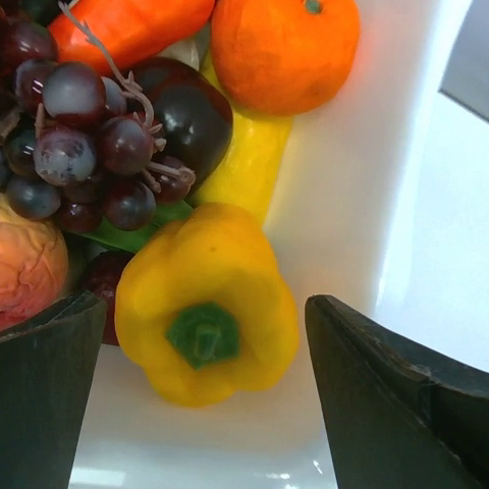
how far sideways is the tub at <393, 173> from the tool tip
About 7.3 cm right.

how much distance between gripper fingers and the yellow pepper at <205, 276>
About 1.0 cm from the yellow pepper at <205, 276>.

What advance is still needed to bring the fingertips level with the tub at <393, 173>?
Estimated 4.8 cm.

